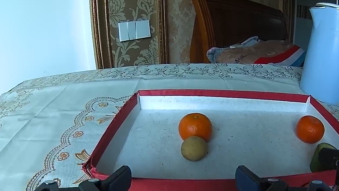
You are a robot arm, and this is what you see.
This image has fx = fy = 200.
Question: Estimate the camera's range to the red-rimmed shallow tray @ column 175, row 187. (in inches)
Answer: 6.9 inches.

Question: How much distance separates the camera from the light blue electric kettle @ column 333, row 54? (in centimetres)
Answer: 34.3 centimetres.

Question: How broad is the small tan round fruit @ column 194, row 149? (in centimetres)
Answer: 3.1 centimetres.

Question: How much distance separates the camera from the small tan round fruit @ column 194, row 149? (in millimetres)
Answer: 221 millimetres.

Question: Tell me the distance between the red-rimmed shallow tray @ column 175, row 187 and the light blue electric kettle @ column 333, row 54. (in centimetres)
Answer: 43.4 centimetres.

